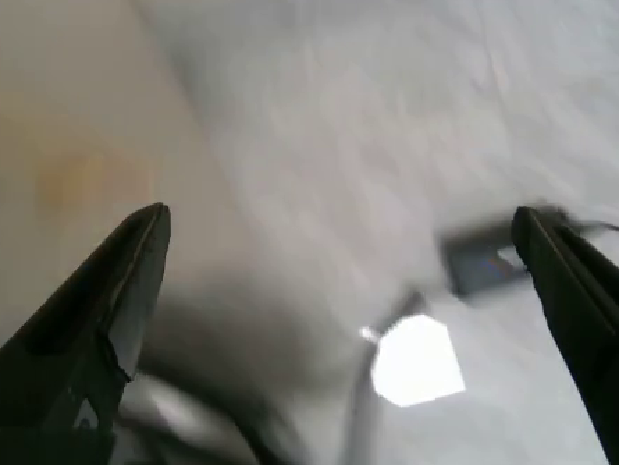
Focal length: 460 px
Estimate how far from the lens the spot at x=219, y=453 is.
around 55.0 cm
I'd like to know the distance between the spot at x=577, y=144 and the spot at x=28, y=11.
around 78.7 cm
How far into the scene is the spot at x=577, y=144, counting from the camera?
around 72.8 cm
Tell me the distance between the spot at x=459, y=263 and the spot at x=219, y=453.
around 44.4 cm
